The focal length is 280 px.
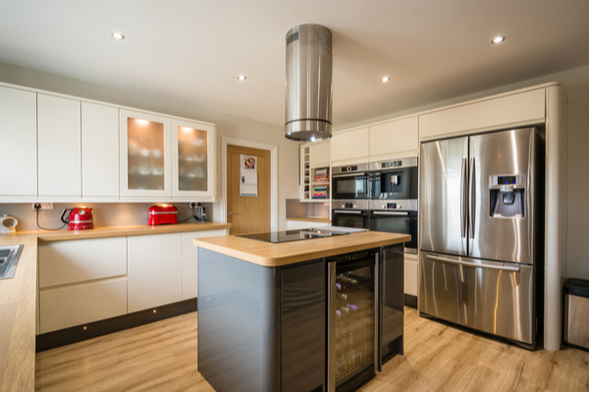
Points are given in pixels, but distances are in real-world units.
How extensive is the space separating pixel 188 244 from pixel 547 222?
125 inches

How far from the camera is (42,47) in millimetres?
2145

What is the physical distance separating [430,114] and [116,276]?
336cm

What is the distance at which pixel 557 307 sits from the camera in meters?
2.17

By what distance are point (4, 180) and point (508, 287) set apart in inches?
161

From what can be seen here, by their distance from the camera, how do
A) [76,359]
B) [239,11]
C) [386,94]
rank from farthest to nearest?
1. [386,94]
2. [76,359]
3. [239,11]

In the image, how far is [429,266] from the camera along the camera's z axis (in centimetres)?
276

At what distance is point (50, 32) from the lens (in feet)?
6.42

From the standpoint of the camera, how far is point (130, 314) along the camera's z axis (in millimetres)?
2596

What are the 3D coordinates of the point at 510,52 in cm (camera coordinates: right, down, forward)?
(171, -114, 222)

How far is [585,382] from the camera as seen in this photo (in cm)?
179

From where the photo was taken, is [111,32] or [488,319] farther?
[488,319]

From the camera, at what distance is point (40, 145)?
229 centimetres

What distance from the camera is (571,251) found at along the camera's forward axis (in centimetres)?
252

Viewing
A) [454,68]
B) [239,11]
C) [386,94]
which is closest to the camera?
[239,11]

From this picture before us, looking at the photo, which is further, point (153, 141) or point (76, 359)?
point (153, 141)

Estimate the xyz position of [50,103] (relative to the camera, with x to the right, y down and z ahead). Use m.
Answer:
(-2.03, -0.77, 2.33)

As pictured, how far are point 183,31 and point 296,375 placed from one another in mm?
2265

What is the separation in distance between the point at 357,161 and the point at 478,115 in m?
1.35

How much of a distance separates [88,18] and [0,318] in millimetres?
1886

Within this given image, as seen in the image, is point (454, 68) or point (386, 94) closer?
point (454, 68)

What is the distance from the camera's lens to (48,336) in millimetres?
2219

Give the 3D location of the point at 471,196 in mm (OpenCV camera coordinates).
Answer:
(1553, -4, 2461)
